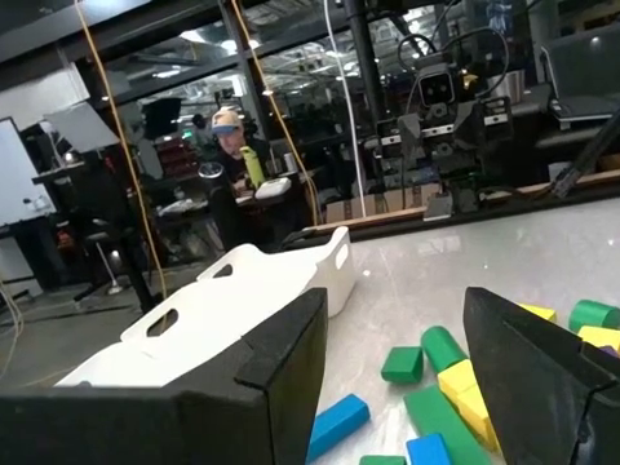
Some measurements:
Operator: How far off is the spot at pixel [10, 133] from whoever took this picture, in m?
Robot: 3.16 meters.
Operator: From this vantage point, how far off is the spot at pixel [190, 51], in m?
Robot: 3.08 meters.
Operator: How far back from the lens is the spot at pixel [136, 310], in m?
Robot: 2.88 meters.
Operator: How far off is the spot at pixel [30, 204] from whoever took this picture, in m?
Robot: 3.28 meters.
